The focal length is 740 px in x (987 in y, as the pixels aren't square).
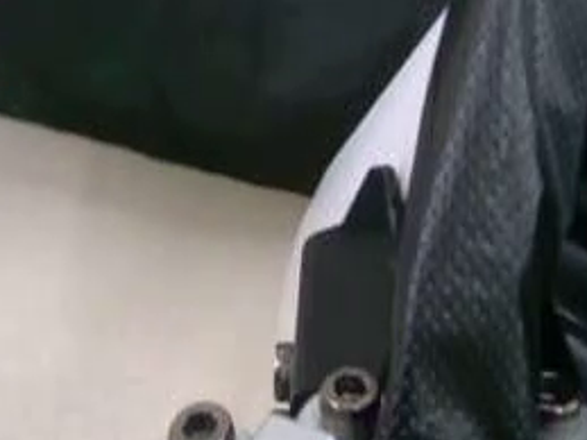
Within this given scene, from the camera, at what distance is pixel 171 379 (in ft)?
1.598

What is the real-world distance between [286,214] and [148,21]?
0.456 feet

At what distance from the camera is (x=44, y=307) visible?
1.476 feet

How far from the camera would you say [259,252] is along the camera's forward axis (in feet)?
1.556

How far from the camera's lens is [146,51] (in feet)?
1.242

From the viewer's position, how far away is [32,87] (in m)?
0.372

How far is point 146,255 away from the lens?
45.6 cm

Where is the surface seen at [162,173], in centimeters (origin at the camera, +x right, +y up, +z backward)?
(-7.7, 2.1, -44.3)

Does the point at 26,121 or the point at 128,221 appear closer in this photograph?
the point at 26,121

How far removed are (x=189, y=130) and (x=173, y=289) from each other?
9.9 centimetres

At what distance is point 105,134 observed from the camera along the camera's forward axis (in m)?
0.391

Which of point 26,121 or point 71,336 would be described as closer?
point 26,121

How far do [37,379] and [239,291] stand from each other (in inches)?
5.10

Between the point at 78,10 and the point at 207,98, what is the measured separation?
0.072 meters

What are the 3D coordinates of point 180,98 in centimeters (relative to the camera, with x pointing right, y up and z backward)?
(-5.9, 4.8, -39.1)

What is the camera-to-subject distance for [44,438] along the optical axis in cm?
47.7
